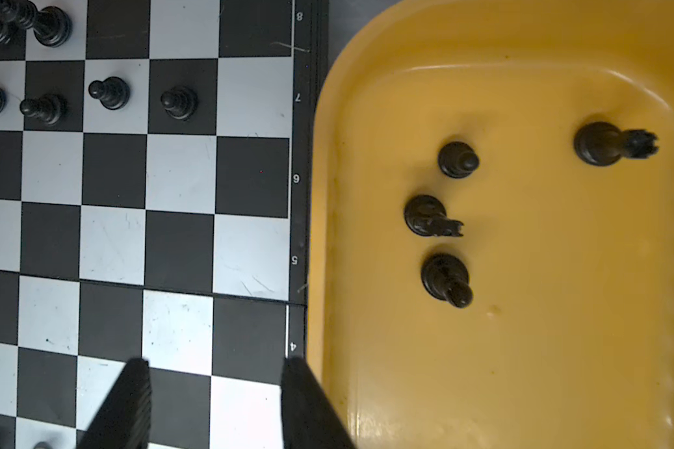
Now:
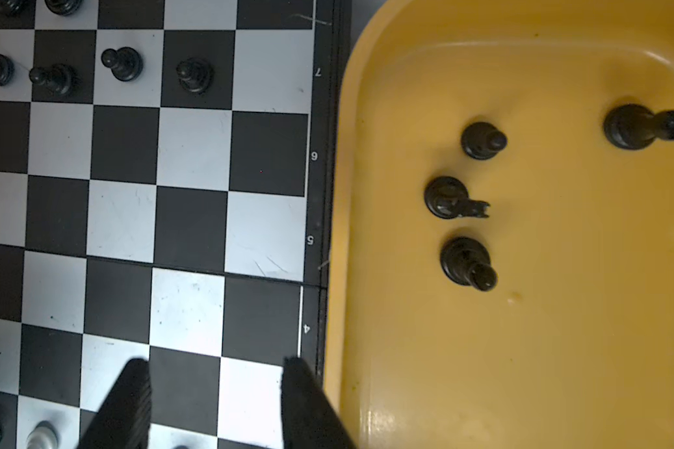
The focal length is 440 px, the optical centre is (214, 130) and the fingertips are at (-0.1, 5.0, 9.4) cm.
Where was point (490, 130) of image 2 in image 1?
[464, 151]
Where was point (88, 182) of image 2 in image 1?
[79, 207]
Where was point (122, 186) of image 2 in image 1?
[112, 211]
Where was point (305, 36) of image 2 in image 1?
[284, 62]
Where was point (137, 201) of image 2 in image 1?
[127, 225]
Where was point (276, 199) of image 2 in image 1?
[261, 221]
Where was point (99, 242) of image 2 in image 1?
[91, 266]
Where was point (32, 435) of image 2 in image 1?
out of view
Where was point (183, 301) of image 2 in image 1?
[174, 322]
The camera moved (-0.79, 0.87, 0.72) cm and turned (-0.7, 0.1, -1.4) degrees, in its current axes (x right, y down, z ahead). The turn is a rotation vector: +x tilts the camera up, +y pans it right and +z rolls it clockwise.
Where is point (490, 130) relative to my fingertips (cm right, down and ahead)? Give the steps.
Match in image 1: (464, 151)
Lens distortion: small
With the camera's turn undone = (464, 151) rotated by (0.7, -0.1, 1.4) degrees = (462, 152)
Parallax in x = 462 − 490 = -28 px
Pixels from centre = 462 − 214 = 248 px
Depth = (focal length × move right − pixels from centre × move ahead) / parallax = (440 × (-0.79) − 248 × 0.72) / (-28) = (-347.6 − 178.56) / (-28) = -526.16 / (-28) = 18.8 cm
Right of the camera = (x − centre x) × depth / focal length = (490 − 214) × 18.8 / 440 = 11.8 cm
Down from the camera = (y − centre y) × depth / focal length = (130 − 130) × 18.8 / 440 = 0.0 cm
From the fingertips = (right, down, depth) − fingertips = (11.8, 0.0, 18.8) − (-0.1, 5.0, 9.4) = (11.9, -5.0, 9.4) cm
Between the fingers? no
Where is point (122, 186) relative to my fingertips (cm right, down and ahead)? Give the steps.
Match in image 1: (112, 211)
Lens distortion: small, but non-square pixels can throw off triangulation
Depth ≈ 21.7 cm
Right of the camera ≈ -4.5 cm
Down from the camera ≈ 2.6 cm
From the fingertips = (right, down, depth) − fingertips = (-4.5, 2.6, 21.7) − (-0.1, 5.0, 9.4) = (-4.4, -2.4, 12.3) cm
Between the fingers? no
